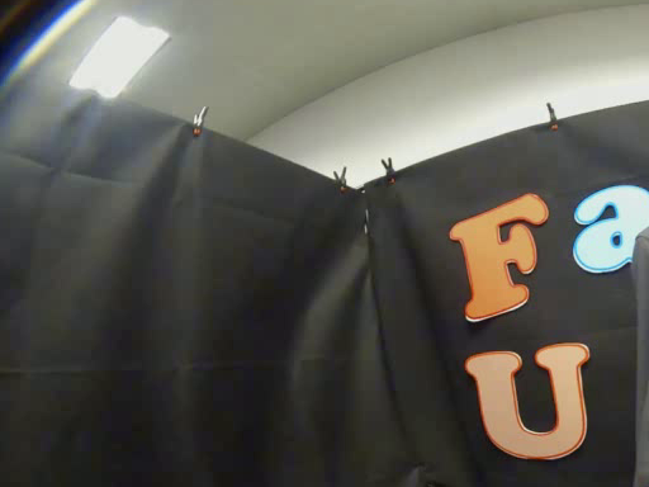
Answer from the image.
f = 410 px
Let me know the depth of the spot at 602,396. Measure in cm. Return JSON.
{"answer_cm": 69.3}
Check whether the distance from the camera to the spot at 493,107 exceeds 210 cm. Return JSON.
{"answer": false}
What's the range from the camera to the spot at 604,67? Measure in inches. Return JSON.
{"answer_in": 43.9}
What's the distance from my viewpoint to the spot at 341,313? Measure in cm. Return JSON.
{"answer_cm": 116.5}
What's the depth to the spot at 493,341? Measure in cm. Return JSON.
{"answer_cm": 96.8}
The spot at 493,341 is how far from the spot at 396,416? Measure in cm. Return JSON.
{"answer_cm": 40.0}
